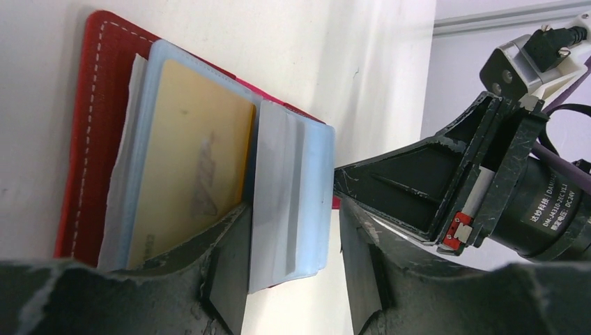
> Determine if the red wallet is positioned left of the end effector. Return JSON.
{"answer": true}
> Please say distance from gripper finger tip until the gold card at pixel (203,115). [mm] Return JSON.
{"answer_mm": 63}
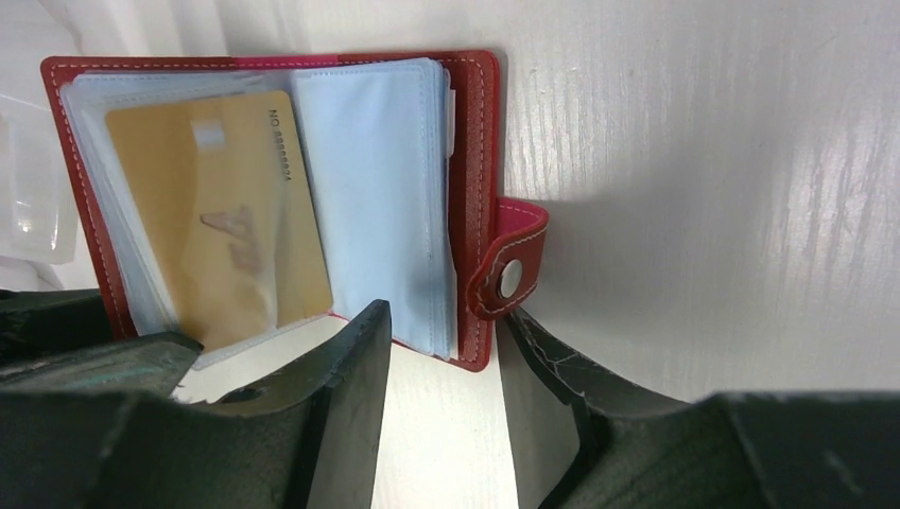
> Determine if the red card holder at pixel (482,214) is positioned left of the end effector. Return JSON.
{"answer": false}
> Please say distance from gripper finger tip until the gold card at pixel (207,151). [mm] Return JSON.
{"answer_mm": 90}
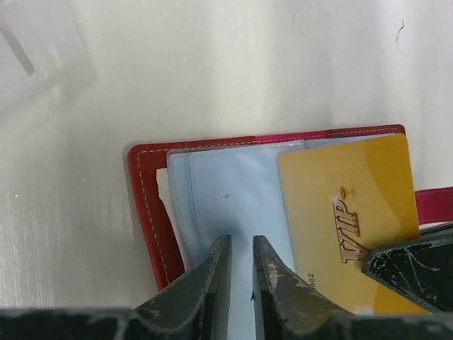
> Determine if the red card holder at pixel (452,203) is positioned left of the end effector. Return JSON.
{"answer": false}
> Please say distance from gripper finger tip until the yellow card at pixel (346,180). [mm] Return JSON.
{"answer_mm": 51}
